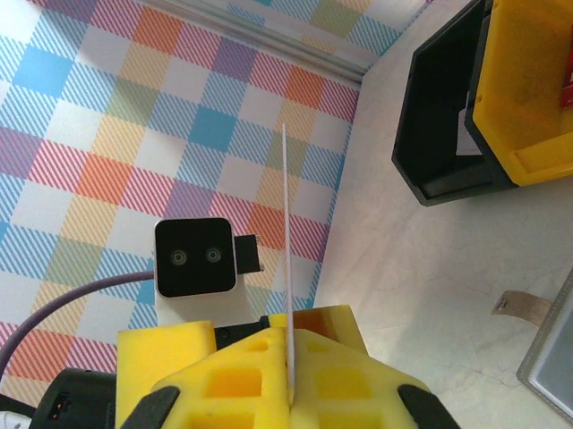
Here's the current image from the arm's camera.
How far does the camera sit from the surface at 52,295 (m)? In this image, the depth of the surface at 52,295 is roughly 0.663 m.
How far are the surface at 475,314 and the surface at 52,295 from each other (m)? The direct distance between the surface at 475,314 and the surface at 52,295 works out to 0.706 m.
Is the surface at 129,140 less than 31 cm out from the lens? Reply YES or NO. NO
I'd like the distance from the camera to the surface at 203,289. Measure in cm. The surface at 203,289 lies at roughly 18.5 cm from the camera.
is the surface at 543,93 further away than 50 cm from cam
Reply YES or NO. NO
